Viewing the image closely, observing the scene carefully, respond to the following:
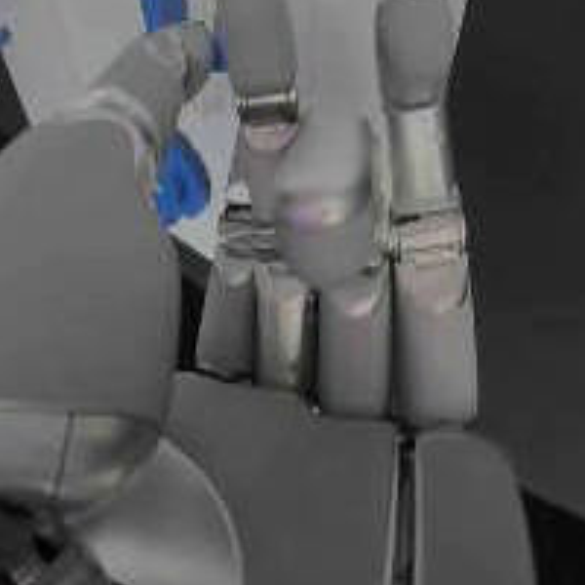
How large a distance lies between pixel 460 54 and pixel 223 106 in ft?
0.377

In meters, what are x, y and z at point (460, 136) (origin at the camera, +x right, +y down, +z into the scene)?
(0.068, -0.044, 0.148)

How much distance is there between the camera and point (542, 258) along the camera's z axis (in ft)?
0.549

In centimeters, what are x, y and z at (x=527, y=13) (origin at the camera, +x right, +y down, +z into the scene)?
(7.9, -6.3, 10.5)

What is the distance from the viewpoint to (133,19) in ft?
0.553

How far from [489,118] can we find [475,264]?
0.223ft

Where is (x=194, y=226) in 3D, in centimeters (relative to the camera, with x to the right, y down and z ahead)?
(-7.2, -3.8, 28.9)

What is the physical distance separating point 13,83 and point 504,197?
44.7cm

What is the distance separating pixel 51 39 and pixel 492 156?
10.20 inches

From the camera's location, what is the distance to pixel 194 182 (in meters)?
0.226

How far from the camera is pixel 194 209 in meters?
0.249

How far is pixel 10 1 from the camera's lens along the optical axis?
19.3 cm

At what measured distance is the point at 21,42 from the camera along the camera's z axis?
0.221 metres

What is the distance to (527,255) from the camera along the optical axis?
17.1cm

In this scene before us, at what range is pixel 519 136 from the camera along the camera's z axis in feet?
0.446

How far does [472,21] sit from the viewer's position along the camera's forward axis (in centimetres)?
11.5

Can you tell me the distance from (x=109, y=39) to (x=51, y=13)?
0.050 metres

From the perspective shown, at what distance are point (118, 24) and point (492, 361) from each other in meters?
0.266
